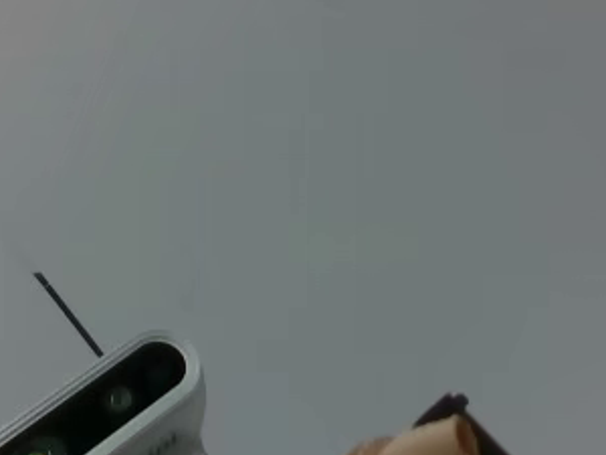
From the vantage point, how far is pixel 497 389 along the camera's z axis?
781 mm

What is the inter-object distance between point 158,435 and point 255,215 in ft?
1.335

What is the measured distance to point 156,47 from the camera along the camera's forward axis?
74.2 centimetres

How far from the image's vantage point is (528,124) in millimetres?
778

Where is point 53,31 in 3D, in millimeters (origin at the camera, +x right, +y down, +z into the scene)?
(-148, -116, 733)

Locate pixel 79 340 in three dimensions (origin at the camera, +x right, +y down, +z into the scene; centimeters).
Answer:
(-13.6, 6.9, 74.2)

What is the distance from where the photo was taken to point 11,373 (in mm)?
737

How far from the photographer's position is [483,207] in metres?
0.775

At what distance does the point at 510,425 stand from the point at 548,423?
0.026 metres

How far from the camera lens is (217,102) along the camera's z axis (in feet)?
2.457

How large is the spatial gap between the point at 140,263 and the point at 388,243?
155 mm

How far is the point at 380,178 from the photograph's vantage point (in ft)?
2.510

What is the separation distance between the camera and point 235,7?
0.748 meters

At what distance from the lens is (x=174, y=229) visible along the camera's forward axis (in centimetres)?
74.8

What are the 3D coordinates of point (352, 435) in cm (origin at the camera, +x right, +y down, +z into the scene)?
(3.1, 13.2, 76.9)

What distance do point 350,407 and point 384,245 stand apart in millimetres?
105

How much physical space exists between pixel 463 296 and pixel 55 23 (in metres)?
0.301

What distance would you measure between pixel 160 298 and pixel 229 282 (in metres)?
0.043
